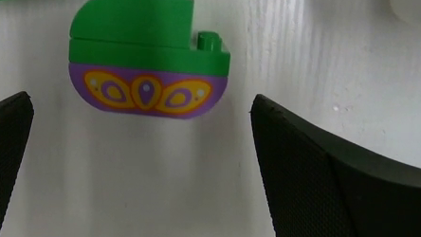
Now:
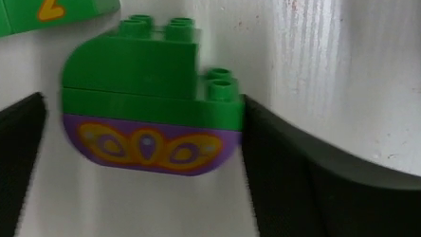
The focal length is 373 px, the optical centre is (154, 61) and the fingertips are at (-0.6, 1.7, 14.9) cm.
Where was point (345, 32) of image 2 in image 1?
out of view
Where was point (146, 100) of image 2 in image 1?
[146, 49]
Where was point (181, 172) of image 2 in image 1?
[176, 115]
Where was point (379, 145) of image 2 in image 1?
[338, 98]
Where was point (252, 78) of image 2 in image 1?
[232, 39]
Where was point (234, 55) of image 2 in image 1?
[216, 19]
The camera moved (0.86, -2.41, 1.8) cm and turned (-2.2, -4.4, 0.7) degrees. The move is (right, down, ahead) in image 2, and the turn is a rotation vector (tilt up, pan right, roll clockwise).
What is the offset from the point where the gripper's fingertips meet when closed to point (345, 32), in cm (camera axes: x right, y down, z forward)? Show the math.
Same point in image 1: out of view, so can't triangulate
Depth by eye ≈ 14.1 cm
Right of the camera = (x − centre x) × depth ÷ focal length = (345 − 154) × 14.1 ÷ 373 = 7.2 cm
Down from the camera = (y − centre y) × depth ÷ focal length = (32 − 61) × 14.1 ÷ 373 = -1.1 cm
From the fingertips = (right, down, depth) − fingertips = (7.2, -1.1, 14.1) − (-0.6, 1.7, 14.9) = (7.8, -2.8, -0.8) cm
Would the fingertips close on that exact spot? no
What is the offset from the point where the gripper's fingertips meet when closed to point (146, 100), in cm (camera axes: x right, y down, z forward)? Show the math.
Same point in image 1: (146, 49)
Lens distortion: small
Corrected for the turn = (146, 49) rotated by (2.2, 4.4, -0.7) degrees = (174, 35)
Parallax in y = 35 − 100 = -65 px
Pixels from centre = 35 − 61 = -26 px
Depth = (focal length × move down − pixels from centre × move ahead) ÷ parallax = (373 × (-2.41) − (-26) × 1.8) ÷ (-65) = (-898.93 − (-46.8)) ÷ (-65) = -852.13 ÷ (-65) = 13.1 cm
Right of the camera = (x − centre x) × depth ÷ focal length = (146 − 154) × 13.1 ÷ 373 = -0.3 cm
Down from the camera = (y − centre y) × depth ÷ focal length = (100 − 61) × 13.1 ÷ 373 = 1.4 cm
From the fingertips = (right, down, depth) − fingertips = (-0.3, 1.4, 13.1) − (-0.6, 1.7, 14.9) = (0.3, -0.3, -1.8) cm
Would the fingertips close on that exact spot? maybe
